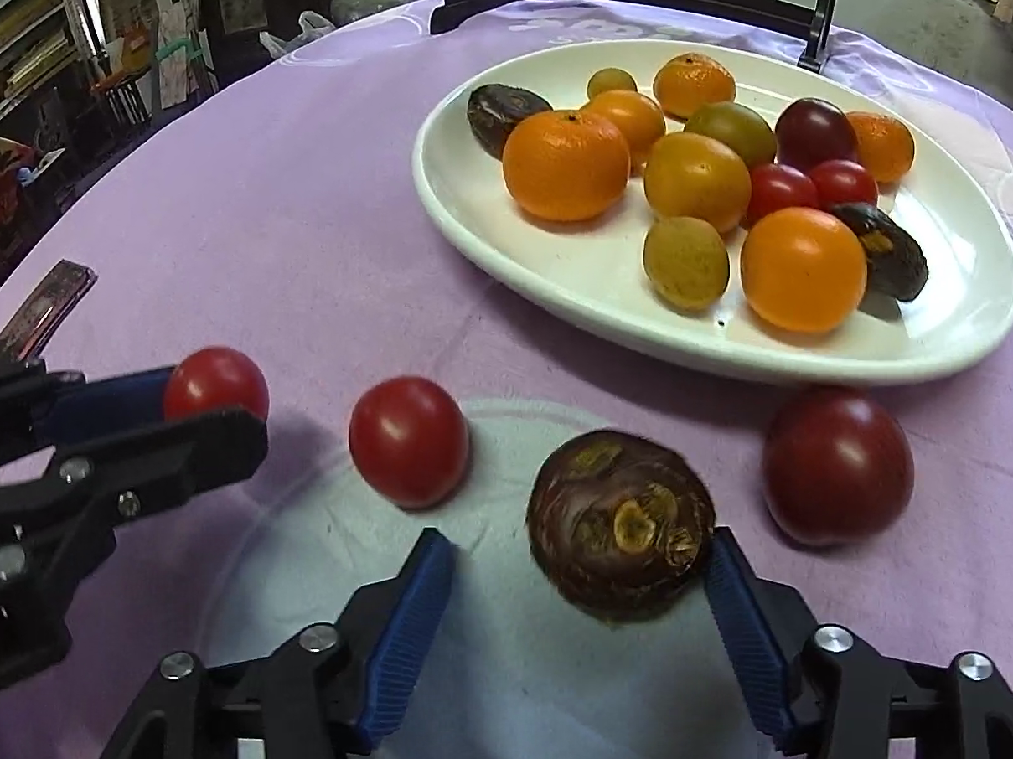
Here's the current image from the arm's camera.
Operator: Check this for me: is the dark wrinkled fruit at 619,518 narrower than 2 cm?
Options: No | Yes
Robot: No
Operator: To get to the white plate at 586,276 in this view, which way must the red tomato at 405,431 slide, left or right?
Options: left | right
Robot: right
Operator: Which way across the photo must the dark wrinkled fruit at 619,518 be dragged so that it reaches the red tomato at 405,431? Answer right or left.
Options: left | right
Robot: left
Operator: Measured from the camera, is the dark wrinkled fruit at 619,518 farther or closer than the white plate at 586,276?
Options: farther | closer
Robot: closer
